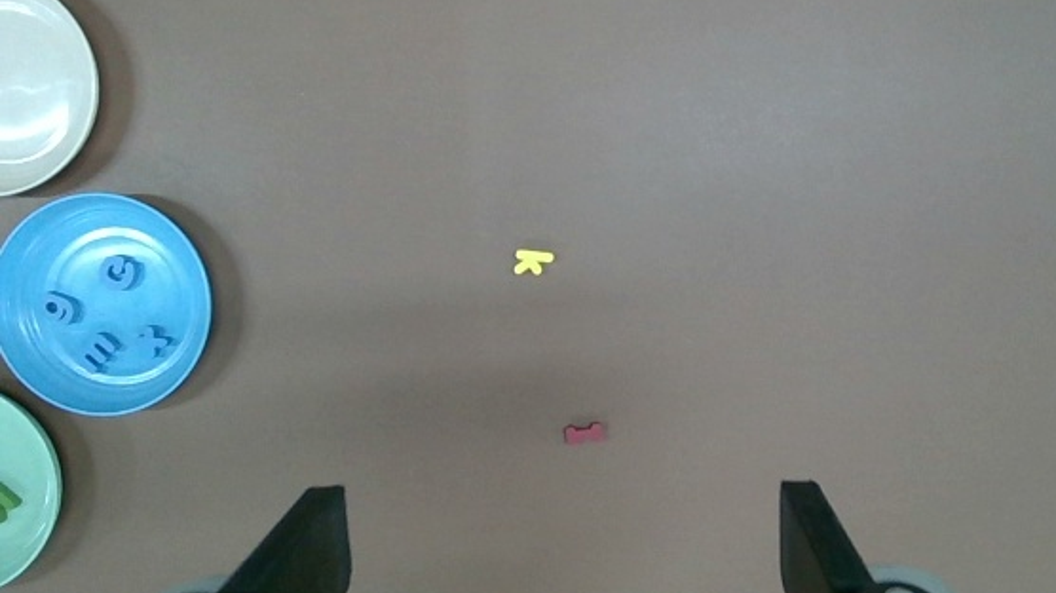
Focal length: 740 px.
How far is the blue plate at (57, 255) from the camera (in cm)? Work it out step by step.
True size ~ 19.6 cm
Edges: (106, 194), (106, 415)
Apparent size = 415 - 194 = 221 px
Distance from the camera = focal length * true size / apparent size = 740 * 19.6 / 221 = 65.6 cm
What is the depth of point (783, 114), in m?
0.65
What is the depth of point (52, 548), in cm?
68.2
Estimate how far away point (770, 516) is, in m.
0.67
